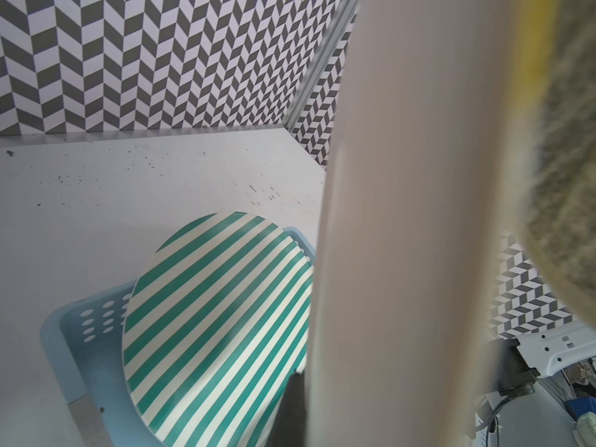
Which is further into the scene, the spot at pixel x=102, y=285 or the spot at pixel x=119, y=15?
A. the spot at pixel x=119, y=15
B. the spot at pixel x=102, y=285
A.
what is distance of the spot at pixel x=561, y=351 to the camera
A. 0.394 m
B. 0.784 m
A.
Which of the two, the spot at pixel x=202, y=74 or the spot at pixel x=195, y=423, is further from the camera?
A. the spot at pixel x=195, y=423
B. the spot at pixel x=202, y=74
B.
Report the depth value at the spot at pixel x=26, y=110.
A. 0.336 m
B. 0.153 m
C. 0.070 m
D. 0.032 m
A.
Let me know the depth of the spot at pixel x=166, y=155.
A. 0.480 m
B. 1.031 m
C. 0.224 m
A.
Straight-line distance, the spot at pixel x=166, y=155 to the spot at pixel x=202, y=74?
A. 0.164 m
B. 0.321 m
A.
